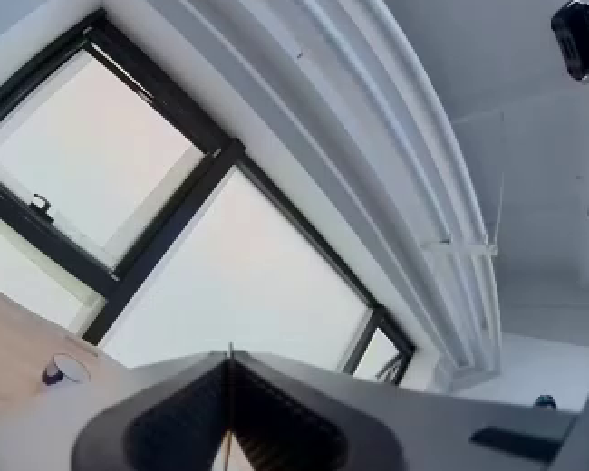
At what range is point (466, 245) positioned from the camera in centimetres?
138.5

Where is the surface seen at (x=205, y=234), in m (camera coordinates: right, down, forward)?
(-0.409, -0.002, 1.223)

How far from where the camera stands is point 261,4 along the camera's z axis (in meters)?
0.746

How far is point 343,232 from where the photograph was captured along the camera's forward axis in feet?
4.874

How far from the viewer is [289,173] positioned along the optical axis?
126.8cm

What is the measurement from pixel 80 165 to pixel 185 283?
689 millimetres

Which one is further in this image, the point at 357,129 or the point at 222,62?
the point at 357,129

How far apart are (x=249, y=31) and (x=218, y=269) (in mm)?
1063

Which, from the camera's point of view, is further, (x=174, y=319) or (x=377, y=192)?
(x=377, y=192)

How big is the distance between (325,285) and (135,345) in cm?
116.5

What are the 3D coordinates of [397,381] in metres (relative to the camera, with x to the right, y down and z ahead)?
(0.987, 1.317, 2.399)

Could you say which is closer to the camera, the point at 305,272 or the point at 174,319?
the point at 174,319

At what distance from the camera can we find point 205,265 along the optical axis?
122.9 cm

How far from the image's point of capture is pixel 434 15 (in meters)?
1.333

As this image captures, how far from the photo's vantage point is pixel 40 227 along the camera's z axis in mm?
711

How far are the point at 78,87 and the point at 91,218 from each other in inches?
22.01

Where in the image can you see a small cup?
(60,372)

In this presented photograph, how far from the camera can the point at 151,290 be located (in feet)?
3.477
